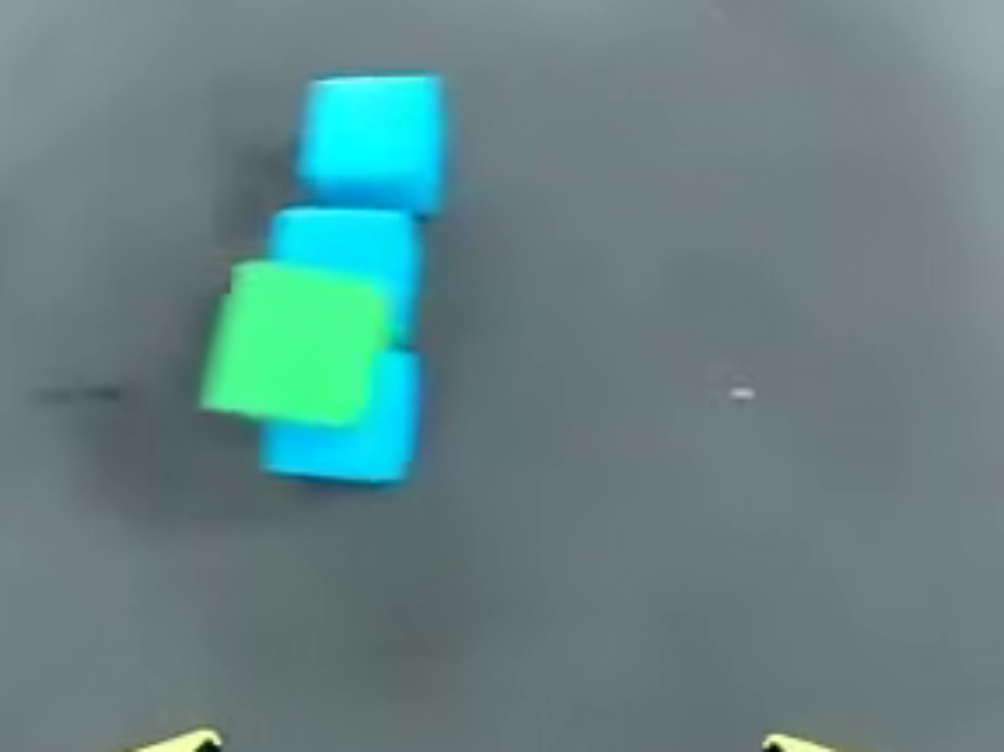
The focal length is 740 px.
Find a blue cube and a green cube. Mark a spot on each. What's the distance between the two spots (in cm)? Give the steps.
Blue cube: pixel (372, 138), depth ≈ 16.9 cm
Green cube: pixel (295, 348), depth ≈ 13.9 cm
Gap in the image plane ≈ 6.0 cm
Depth gap = 16.9 - 13.9 = 3.0 cm
Total distance = √(gap in the image plane² + depth gap²) = √(6.0² + 3.0²) = 6.7 cm
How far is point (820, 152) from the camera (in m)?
0.199
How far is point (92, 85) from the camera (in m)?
0.200
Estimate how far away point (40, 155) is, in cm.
19.9
